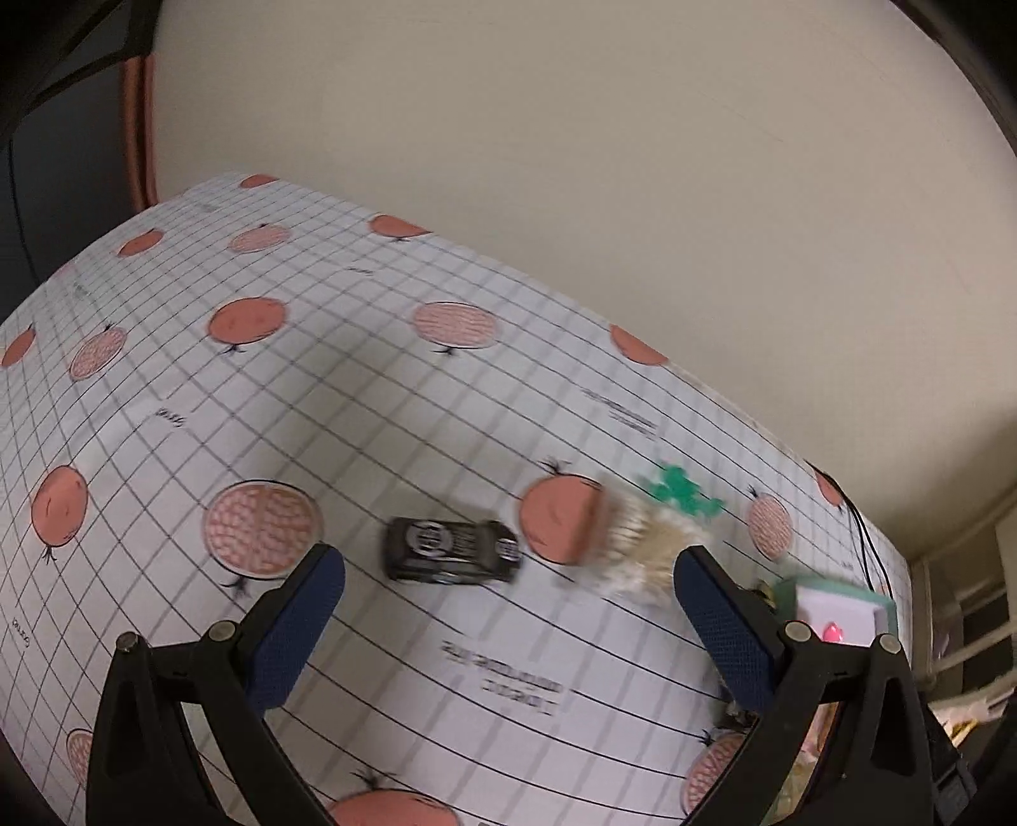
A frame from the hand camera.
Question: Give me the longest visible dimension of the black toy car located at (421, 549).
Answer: 7.1 cm.

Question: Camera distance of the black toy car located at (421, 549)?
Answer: 17.5 cm.

